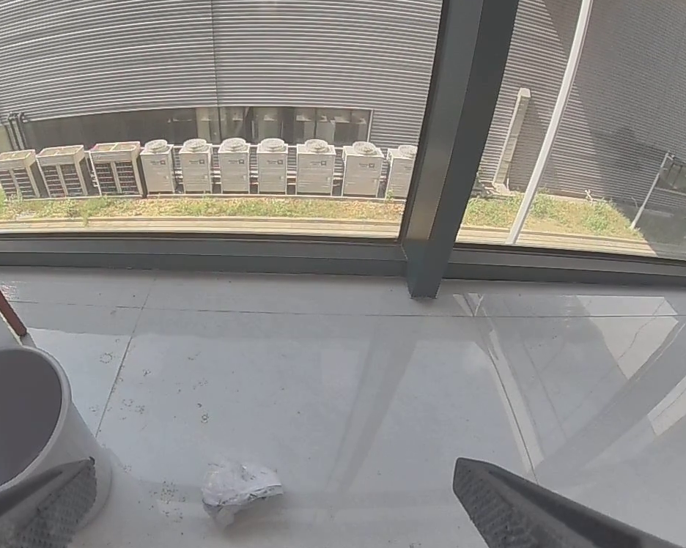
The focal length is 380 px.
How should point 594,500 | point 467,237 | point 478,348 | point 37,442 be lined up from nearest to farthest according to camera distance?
1. point 37,442
2. point 594,500
3. point 478,348
4. point 467,237

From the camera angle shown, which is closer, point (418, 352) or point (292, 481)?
point (292, 481)

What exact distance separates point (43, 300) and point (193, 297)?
40.2cm

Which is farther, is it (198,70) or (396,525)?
(198,70)

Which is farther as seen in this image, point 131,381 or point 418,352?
point 418,352

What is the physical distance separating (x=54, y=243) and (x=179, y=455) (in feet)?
2.361

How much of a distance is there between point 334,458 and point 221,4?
2.906ft

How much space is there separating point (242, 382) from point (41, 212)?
0.765 meters

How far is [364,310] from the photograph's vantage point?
0.901 metres

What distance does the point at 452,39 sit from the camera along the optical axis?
26.79 inches

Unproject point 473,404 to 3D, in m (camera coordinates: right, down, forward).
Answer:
(0.268, 0.257, 0.738)

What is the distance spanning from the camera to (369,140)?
86.6 centimetres

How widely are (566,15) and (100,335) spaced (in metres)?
1.270

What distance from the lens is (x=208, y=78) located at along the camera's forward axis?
0.729 metres

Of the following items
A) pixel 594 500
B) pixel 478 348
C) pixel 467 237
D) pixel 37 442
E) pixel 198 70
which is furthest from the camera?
pixel 467 237

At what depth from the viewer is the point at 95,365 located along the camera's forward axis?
669 millimetres

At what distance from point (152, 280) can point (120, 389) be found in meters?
0.326

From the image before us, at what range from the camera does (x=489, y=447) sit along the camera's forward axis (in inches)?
26.20

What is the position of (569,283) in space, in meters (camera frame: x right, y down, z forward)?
(0.693, 0.025, 1.101)

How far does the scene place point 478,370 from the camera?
808 millimetres

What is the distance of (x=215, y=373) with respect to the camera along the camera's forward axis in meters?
0.710

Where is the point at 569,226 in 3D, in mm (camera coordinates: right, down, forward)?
(681, -140, 1074)

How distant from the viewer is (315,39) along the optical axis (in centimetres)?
71.5
